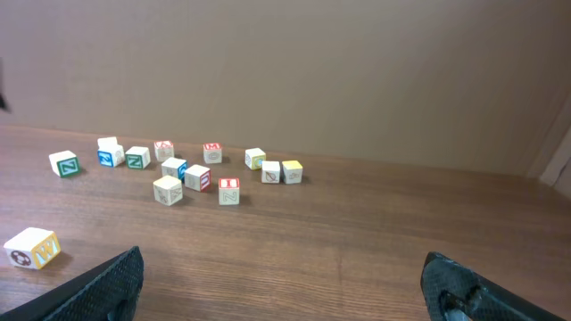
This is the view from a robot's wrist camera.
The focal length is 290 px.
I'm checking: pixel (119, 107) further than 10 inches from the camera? yep
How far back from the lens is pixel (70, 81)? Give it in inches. 23.7 inches
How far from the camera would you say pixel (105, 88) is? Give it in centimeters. 60.5 centimeters
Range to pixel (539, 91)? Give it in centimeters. 56.0 centimeters
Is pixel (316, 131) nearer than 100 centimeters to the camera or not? yep
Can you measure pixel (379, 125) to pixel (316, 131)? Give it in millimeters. 133 millimeters
